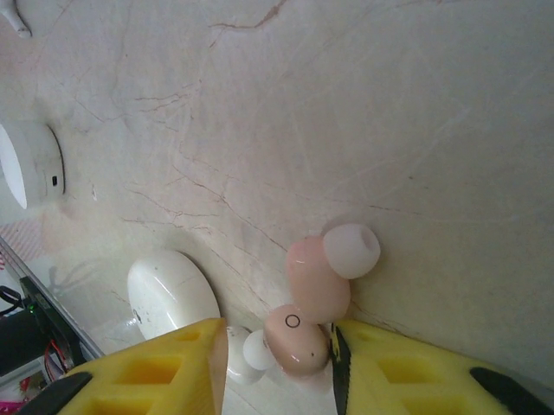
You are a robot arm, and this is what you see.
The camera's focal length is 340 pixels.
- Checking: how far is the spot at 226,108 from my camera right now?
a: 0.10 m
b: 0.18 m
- a
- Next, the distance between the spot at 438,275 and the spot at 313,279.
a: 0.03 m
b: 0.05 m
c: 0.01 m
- a
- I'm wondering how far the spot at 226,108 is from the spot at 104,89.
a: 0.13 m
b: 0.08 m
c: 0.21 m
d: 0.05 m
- b
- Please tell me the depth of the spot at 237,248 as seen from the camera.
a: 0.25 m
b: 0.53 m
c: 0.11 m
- c
